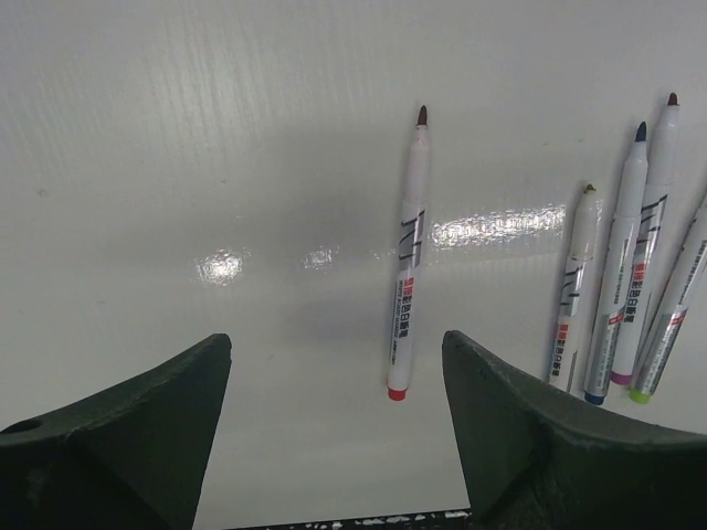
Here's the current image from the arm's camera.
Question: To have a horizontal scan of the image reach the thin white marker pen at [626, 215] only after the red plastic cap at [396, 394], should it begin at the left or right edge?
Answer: left

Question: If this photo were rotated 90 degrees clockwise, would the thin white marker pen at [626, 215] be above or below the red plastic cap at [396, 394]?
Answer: below

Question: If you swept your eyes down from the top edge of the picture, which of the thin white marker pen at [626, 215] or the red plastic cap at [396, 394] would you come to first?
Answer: the thin white marker pen

